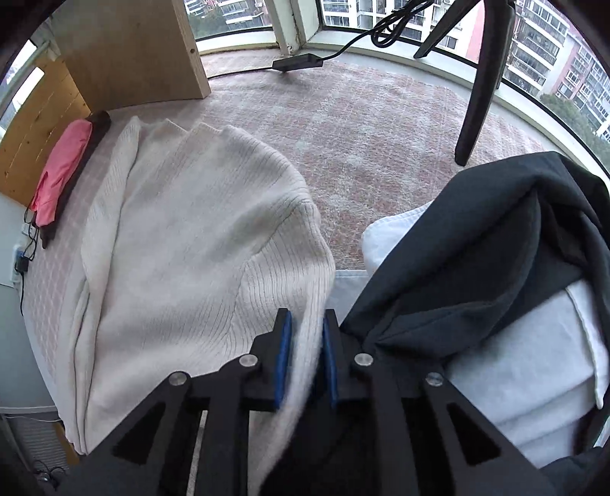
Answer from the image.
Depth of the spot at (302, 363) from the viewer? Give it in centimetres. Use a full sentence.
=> Measured from the camera, the spot at (302, 363) is 9.4 cm away.
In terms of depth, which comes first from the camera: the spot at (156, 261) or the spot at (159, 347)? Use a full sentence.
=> When the spot at (156, 261) and the spot at (159, 347) are compared by distance to the camera, the closer is the spot at (159, 347).
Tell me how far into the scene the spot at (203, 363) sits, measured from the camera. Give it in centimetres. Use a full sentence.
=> Measured from the camera, the spot at (203, 363) is 13.9 cm away.
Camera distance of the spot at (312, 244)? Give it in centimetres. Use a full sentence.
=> By my estimate, the spot at (312, 244) is 14.3 cm from the camera.
